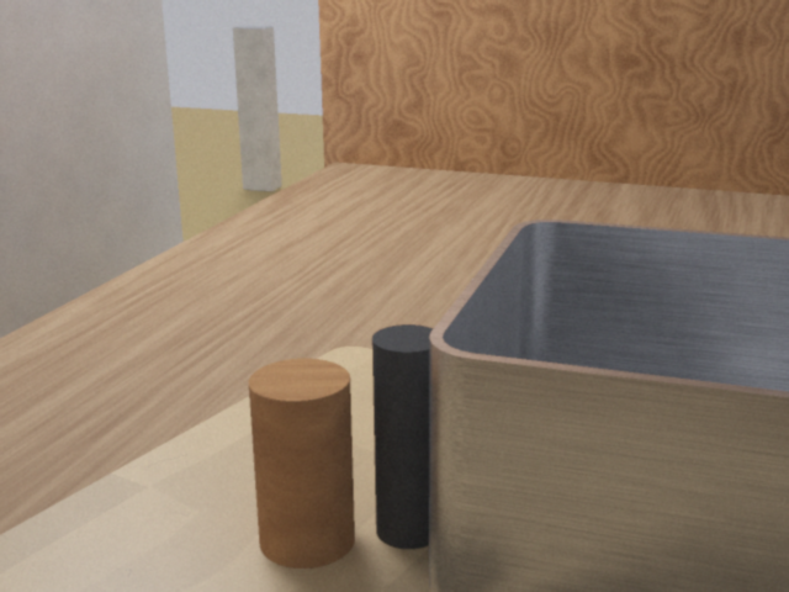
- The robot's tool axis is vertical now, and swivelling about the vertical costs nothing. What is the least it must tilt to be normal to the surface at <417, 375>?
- 90°
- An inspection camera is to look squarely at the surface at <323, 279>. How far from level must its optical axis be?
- 90°
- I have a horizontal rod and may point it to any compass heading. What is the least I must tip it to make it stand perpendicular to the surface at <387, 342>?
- 89°
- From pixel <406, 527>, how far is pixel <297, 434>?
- 2.5 inches
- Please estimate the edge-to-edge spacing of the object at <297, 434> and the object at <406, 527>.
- 0.3 inches
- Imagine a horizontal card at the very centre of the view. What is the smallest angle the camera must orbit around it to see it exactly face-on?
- 70°
